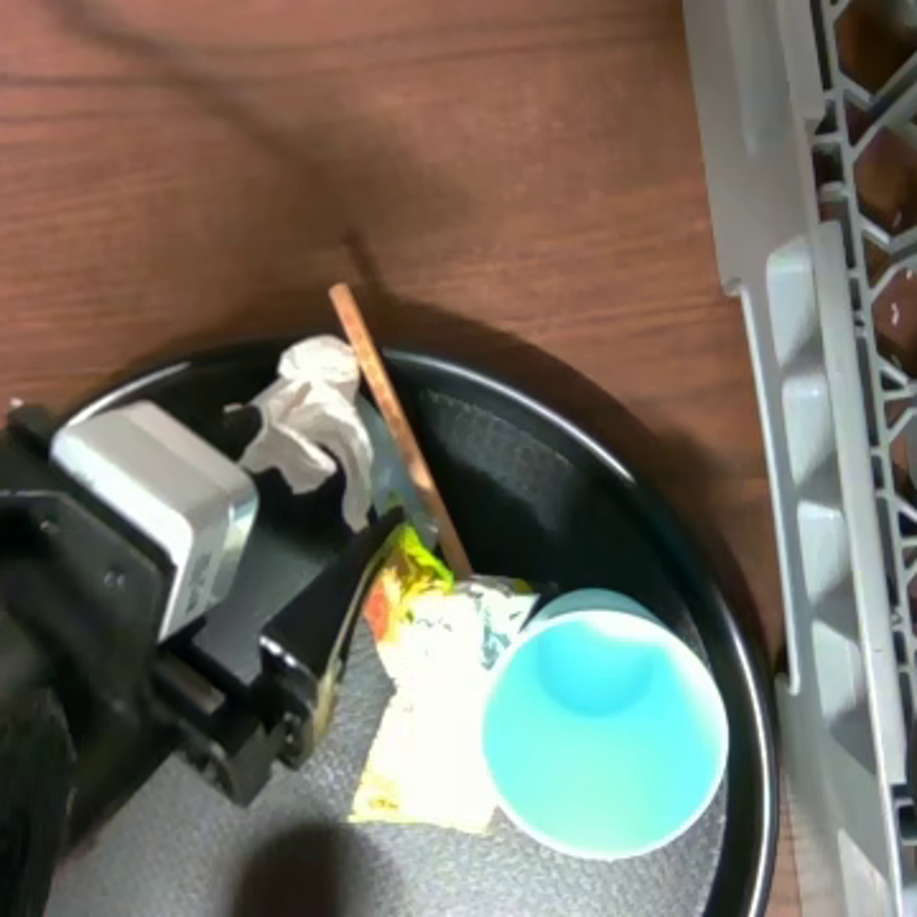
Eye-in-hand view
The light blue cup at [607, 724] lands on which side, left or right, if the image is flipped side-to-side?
Left

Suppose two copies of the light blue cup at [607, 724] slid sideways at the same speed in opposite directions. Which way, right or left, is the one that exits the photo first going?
Right

